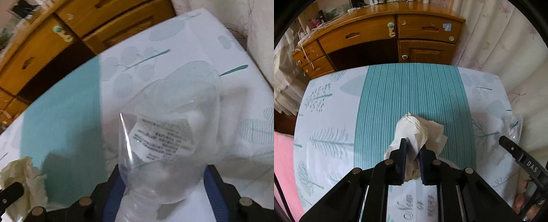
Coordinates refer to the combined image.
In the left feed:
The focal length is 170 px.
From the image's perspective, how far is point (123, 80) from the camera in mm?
216

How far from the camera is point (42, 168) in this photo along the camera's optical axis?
23.3 cm

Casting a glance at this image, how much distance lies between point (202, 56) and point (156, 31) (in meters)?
0.088

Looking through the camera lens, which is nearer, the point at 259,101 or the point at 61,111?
the point at 259,101

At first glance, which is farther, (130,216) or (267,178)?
(130,216)

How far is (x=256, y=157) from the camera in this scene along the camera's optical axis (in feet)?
0.367

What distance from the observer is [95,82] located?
24.3cm

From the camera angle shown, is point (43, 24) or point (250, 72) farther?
point (43, 24)

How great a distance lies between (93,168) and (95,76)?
5.22 inches

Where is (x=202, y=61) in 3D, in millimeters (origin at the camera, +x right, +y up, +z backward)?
(70, 55, -174)

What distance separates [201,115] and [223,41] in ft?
0.410

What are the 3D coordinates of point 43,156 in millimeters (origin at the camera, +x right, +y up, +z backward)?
(-154, -69, -242)

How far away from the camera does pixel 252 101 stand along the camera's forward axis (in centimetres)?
13.1

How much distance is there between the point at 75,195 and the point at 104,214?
0.454 feet

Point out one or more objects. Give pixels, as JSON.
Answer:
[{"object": "clear plastic bottle", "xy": [173, 143]}]

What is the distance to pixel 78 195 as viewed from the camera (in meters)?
0.181

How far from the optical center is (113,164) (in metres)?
0.174

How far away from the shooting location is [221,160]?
0.126 m
